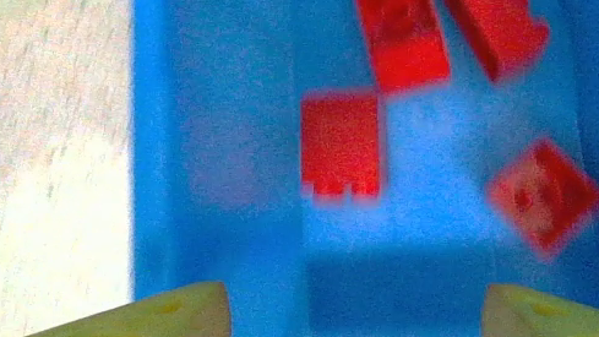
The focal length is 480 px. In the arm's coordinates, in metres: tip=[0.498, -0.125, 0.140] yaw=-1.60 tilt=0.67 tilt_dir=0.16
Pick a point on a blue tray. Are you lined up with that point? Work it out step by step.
Blue tray: at (355, 297)
Going straight down, the gripper lands at: (395, 261)
Error right in the image ≈ -0.019 m
Error up in the image ≈ -0.016 m
Image right, in the arm's axes = (cos(yaw), sin(yaw)) = (cos(-1.60), sin(-1.60)) = (-0.029, -1.000)
Image up, in the arm's axes = (-sin(yaw), cos(yaw)) = (1.000, -0.029)
Move = error right × image right + error up × image up = -0.019 × (-0.029, -1.000) + (-0.016) × (1.000, -0.029) = (-0.015, 0.019) m
Target = tip + move = (0.498, -0.125) + (-0.015, 0.019) = (0.483, -0.106) m
Length of the move = √((-0.015)² + 0.019²) = 0.024 m
Lined up (within 0.02 m)? 0.024 ≥ 0.02, so no
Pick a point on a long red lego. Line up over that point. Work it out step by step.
Long red lego: at (489, 9)
Going straight down, the gripper lands at: (395, 261)
Error right in the image ≈ 0.040 m
Error up in the image ≈ 0.100 m
Image right, in the arm's axes = (cos(yaw), sin(yaw)) = (cos(-1.60), sin(-1.60)) = (-0.029, -1.000)
Image up, in the arm's axes = (-sin(yaw), cos(yaw)) = (1.000, -0.029)
Move = error right × image right + error up × image up = 0.040 × (-0.029, -1.000) + 0.100 × (1.000, -0.029) = (0.099, -0.043) m
Target = tip + move = (0.498, -0.125) + (0.099, -0.043) = (0.597, -0.168) m
Length of the move = √(0.099² + (-0.043)²) = 0.108 m
Lined up before the move (within 0.02 m)? 0.108 ≥ 0.02, so no
